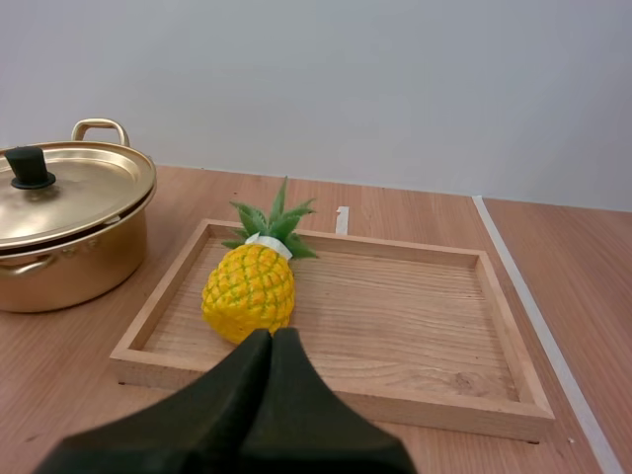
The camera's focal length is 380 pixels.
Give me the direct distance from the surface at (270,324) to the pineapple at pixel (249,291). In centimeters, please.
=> 2.4 cm
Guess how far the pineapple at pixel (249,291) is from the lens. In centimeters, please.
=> 22.8 cm
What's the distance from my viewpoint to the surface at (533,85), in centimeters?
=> 40.0 cm
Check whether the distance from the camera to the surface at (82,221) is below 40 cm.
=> Yep
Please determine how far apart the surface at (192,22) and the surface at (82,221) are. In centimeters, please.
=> 26.3 cm
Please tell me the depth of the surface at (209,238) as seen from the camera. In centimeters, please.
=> 35.9 cm
